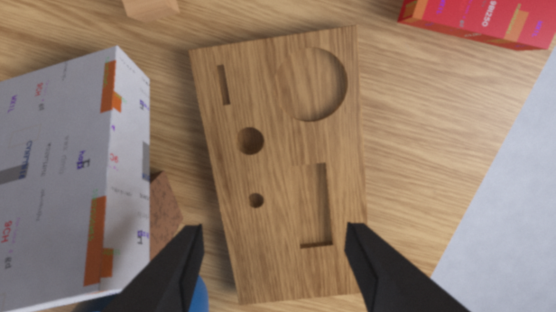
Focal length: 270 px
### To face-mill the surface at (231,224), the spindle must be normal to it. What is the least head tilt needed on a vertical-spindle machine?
0 deg

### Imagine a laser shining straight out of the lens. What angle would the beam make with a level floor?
71 deg

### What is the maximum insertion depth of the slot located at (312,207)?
6 millimeters

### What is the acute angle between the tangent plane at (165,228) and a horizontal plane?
90 deg

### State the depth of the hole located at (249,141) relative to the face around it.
13 millimeters

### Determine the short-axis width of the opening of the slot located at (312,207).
27 millimeters

